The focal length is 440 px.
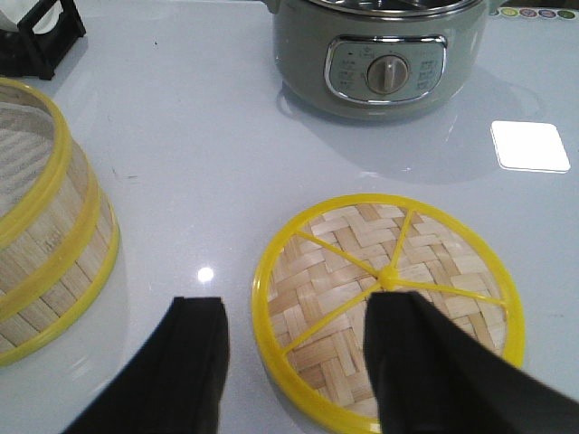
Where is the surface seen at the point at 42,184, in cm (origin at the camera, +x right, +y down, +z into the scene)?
(-16.9, -1.5, 31.2)

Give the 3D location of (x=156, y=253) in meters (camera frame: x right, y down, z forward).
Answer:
(-0.123, 0.044, 0.421)

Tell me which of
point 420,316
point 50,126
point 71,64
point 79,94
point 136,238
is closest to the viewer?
point 420,316

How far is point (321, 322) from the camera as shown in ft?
1.125

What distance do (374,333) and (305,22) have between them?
0.415 meters

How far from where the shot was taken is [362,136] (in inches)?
20.43

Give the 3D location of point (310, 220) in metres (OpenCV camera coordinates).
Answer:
(0.023, 0.013, 0.415)

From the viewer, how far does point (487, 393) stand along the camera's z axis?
0.068 metres

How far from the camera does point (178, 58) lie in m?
0.624

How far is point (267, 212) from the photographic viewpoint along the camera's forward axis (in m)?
0.451

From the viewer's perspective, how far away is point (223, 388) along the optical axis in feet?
0.339

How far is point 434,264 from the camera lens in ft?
1.214

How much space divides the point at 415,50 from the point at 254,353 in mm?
317

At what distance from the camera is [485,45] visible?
0.634 metres

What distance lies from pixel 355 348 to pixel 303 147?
0.252m

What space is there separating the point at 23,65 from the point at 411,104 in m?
0.496

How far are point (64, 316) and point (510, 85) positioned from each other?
568mm

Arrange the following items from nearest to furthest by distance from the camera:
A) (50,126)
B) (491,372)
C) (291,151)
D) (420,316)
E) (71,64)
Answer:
(491,372)
(420,316)
(50,126)
(291,151)
(71,64)

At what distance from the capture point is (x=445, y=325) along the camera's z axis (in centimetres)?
8.8

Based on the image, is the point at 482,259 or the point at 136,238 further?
the point at 136,238

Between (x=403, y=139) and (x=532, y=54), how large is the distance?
263 millimetres

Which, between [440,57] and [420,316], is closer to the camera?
[420,316]
